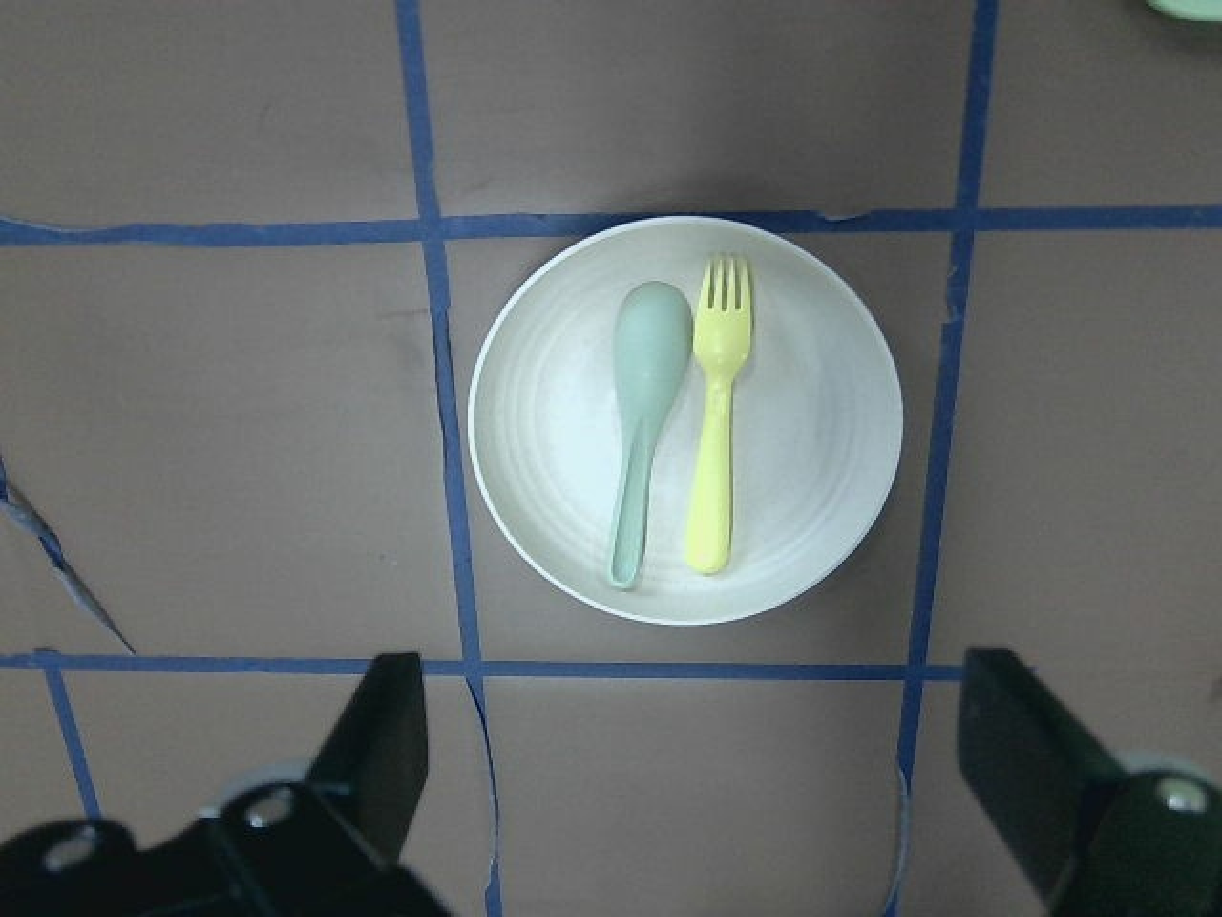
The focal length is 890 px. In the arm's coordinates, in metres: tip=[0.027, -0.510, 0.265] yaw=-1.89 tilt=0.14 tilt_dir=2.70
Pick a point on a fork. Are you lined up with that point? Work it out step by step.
Fork: pixel (722, 314)
Where the gripper would land: (673, 341)
Error right in the image ~ 0.023 m
Error up in the image ~ 0.013 m
Image right, in the arm's axes = (cos(yaw), sin(yaw)) = (cos(-1.89), sin(-1.89)) = (-0.314, -0.949)
Image up, in the arm's axes = (-sin(yaw), cos(yaw)) = (0.949, -0.314)
Move = error right * image right + error up * image up = 0.023 * (-0.314, -0.949) + 0.013 * (0.949, -0.314) = (0.005, -0.026) m
Goal = tip + move = (0.027, -0.510) + (0.005, -0.026) = (0.032, -0.536) m
Length of the move = sqrt(0.005**2 + (-0.026)**2) = 0.026 m
Lined up (within 0.02 m)? 0.026 >= 0.02, so no
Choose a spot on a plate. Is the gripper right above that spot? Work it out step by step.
Plate: pixel (816, 390)
Where the gripper would land: (673, 341)
Error right in the image ~ 0.069 m
Error up in the image ~ -0.028 m
Image right, in the arm's axes = (cos(yaw), sin(yaw)) = (cos(-1.89), sin(-1.89)) = (-0.314, -0.949)
Image up, in the arm's axes = (-sin(yaw), cos(yaw)) = (0.949, -0.314)
Move = error right * image right + error up * image up = 0.069 * (-0.314, -0.949) + (-0.028) * (0.949, -0.314) = (-0.048, -0.057) m
Goal = tip + move = (0.027, -0.510) + (-0.048, -0.057) = (-0.021, -0.567) m
Length of the move = sqrt((-0.048)**2 + (-0.057)**2) = 0.075 m
Lined up (within 0.02 m)? 0.075 >= 0.02, so no
